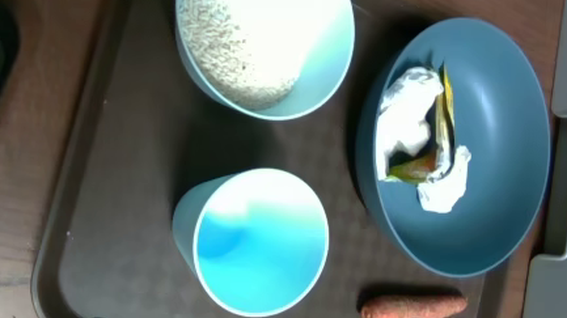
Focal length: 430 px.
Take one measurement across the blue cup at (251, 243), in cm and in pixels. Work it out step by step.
Real span ≈ 7.8 cm
Edge pixels: (189, 265), (325, 219)
Span in the image = √((325 - 189)² + (265 - 219)²) = 144 px
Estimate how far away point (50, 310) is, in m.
0.25
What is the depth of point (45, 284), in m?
0.25
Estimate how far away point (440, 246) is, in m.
0.37
